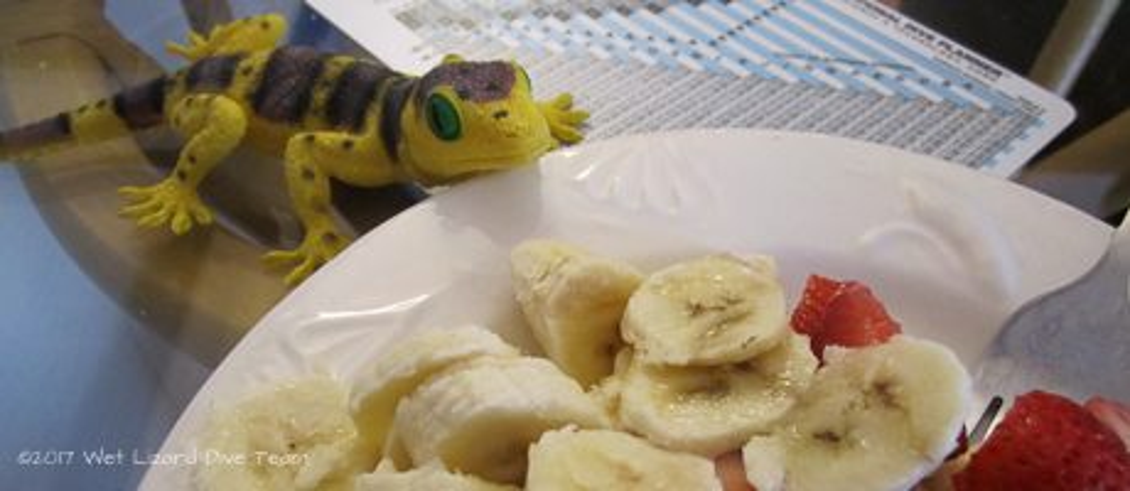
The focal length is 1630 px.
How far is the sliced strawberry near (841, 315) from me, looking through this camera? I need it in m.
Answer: 0.289 m
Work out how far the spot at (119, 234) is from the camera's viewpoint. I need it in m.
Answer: 0.348 m
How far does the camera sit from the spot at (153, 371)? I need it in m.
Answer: 0.326 m
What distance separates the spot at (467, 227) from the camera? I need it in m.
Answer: 0.307 m
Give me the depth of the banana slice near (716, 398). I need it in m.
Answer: 0.276 m
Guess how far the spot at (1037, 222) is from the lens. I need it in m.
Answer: 0.307 m
